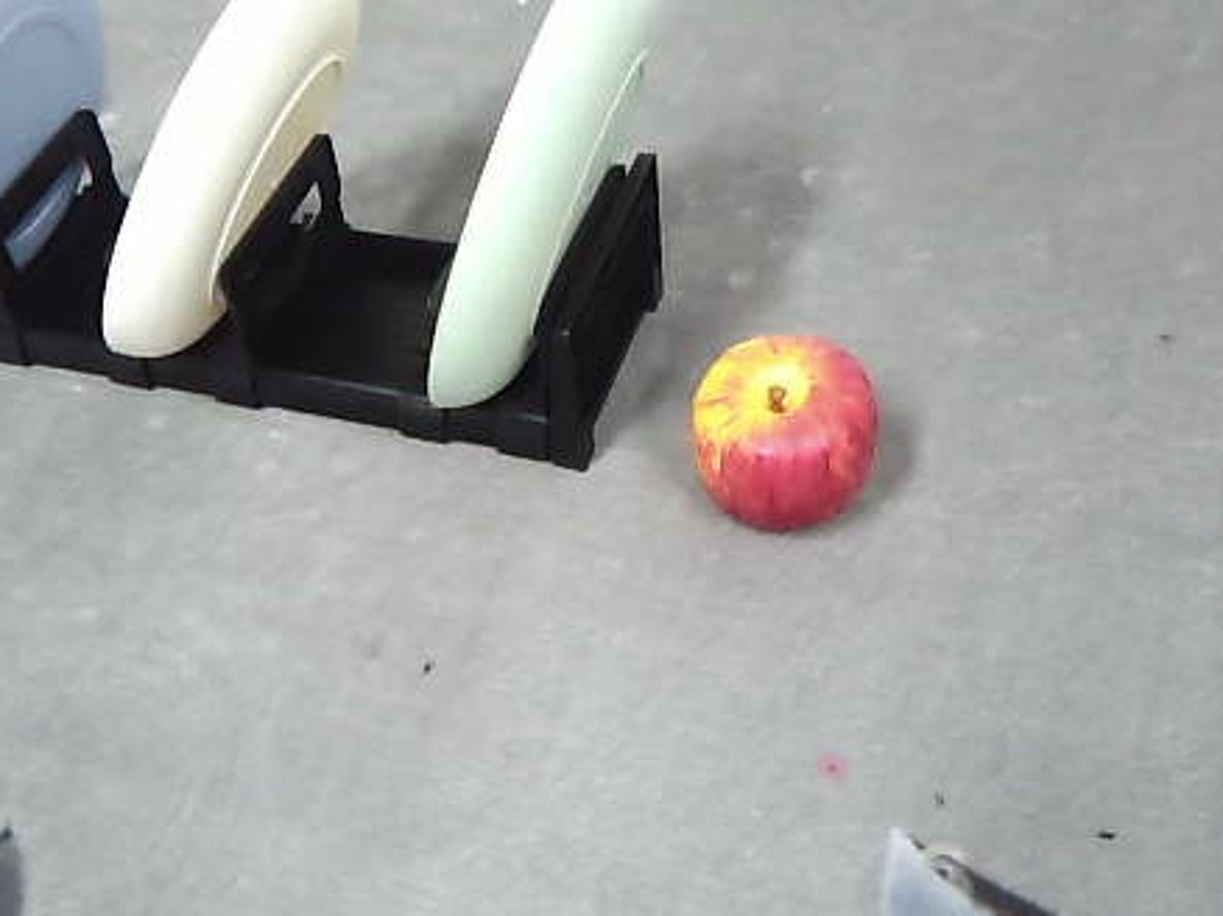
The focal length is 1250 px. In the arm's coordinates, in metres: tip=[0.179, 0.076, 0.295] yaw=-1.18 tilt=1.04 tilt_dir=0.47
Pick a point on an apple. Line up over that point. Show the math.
Apple: at (786, 403)
Going straight down, the gripper lands: below the picture
Gap right in the picture ≈ 0.087 m
Gap up in the picture ≈ 0.296 m
Picture right, in the arm's axes = (cos(yaw), sin(yaw)) = (cos(-1.18), sin(-1.18)) = (0.381, -0.925)
Picture up, in the arm's axes = (-sin(yaw), cos(yaw)) = (0.925, 0.381)
Move = gap right × picture right + gap up × picture up = 0.087 × (0.381, -0.925) + 0.296 × (0.925, 0.381) = (0.307, 0.032) m
New position = tip + move = (0.179, 0.076) + (0.307, 0.032) = (0.486, 0.108) m
Length of the move = √(0.307² + 0.032²) = 0.309 m
Lined up to begin with (within 0.02 m)? 0.309 ≥ 0.02, so no
